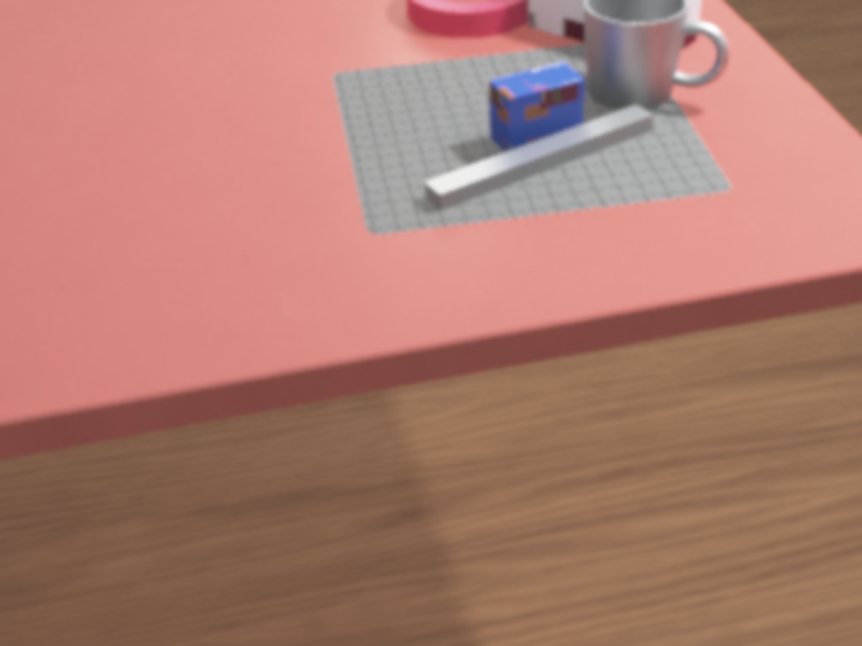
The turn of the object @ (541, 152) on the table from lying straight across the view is 32 deg.
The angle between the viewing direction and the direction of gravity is 52 deg.
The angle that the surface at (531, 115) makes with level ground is 90 deg.
